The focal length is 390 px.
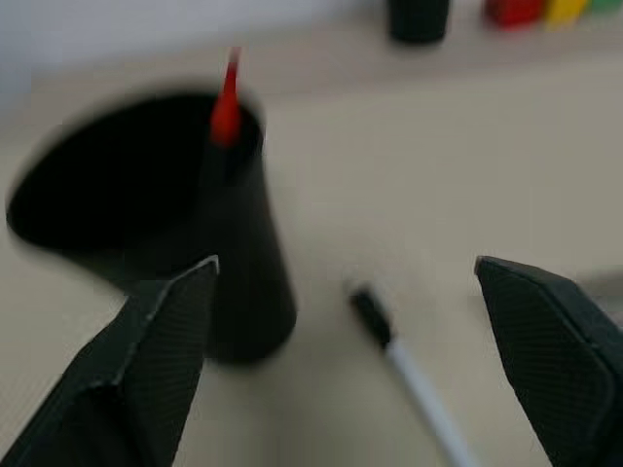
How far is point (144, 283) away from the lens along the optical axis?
7.9 cm

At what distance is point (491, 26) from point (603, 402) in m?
0.447

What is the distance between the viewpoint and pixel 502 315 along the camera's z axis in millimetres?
91

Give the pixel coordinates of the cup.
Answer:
(155, 214)

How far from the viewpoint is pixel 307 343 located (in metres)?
0.195

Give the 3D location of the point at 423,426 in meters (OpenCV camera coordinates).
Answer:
(0.047, 0.081, 0.160)

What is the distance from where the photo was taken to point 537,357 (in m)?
0.074

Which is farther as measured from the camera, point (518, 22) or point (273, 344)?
point (518, 22)

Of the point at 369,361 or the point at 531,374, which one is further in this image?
the point at 369,361

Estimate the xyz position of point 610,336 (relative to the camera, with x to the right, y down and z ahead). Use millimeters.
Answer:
(48, 16, 61)

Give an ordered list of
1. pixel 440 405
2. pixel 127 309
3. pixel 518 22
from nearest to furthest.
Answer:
pixel 127 309
pixel 440 405
pixel 518 22

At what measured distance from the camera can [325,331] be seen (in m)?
0.197

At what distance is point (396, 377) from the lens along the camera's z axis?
0.579 feet

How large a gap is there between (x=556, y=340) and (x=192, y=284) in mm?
73

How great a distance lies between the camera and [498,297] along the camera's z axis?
9.2cm

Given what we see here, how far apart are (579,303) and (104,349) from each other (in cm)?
8.2

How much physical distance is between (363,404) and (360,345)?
0.028 m

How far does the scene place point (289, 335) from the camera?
199mm
